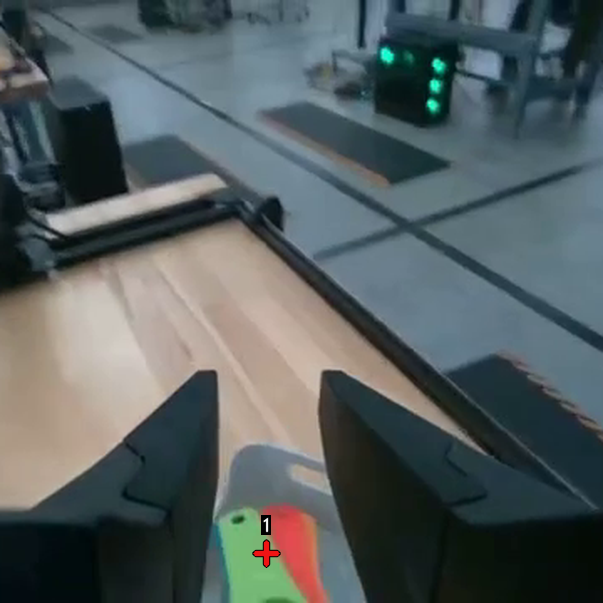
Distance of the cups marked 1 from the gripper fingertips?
The separation between the fingertips and the cups marked 1 measures 29 centimeters.
